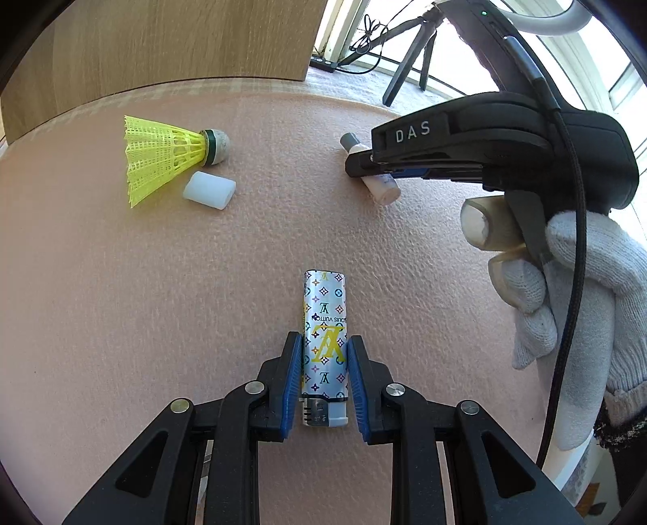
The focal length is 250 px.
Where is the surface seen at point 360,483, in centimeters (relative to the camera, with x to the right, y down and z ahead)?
(2.2, 12.6, 10.8)

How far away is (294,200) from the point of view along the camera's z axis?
6.67 inches

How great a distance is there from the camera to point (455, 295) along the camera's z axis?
0.589 feet

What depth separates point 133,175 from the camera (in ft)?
0.334

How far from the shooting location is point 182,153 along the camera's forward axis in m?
0.128

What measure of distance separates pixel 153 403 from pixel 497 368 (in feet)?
0.832

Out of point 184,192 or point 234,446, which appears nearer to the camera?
point 234,446

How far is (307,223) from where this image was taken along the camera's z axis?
0.542ft

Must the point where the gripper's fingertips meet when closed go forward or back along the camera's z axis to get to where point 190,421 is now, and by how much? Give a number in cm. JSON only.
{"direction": "back", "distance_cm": 7.3}

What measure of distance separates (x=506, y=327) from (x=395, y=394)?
0.621ft

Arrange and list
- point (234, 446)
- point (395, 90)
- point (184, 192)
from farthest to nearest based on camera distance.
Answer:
point (395, 90)
point (184, 192)
point (234, 446)

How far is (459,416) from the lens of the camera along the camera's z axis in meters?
0.060

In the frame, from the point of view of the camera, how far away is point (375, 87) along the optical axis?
0.306 m

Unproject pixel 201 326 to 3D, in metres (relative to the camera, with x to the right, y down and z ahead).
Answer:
(-0.067, 0.029, 0.122)

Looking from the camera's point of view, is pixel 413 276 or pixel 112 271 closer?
pixel 112 271

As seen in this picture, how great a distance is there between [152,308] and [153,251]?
3.7cm

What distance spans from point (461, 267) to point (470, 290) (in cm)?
2.2

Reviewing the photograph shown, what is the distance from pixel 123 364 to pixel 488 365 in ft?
0.853

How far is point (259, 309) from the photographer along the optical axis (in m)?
0.135

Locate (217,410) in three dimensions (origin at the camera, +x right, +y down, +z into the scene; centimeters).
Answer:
(-3.6, 4.6, 6.8)

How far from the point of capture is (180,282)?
127 mm

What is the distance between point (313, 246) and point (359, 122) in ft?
0.572

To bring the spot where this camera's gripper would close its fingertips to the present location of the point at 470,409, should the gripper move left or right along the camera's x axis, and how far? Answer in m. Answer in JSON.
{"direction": "right", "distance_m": 0.047}

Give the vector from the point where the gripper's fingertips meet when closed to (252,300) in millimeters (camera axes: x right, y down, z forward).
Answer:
(-40, -19, 5)

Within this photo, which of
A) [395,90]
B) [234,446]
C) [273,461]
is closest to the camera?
[234,446]

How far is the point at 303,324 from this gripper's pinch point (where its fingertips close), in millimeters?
15

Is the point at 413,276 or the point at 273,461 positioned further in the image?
the point at 413,276
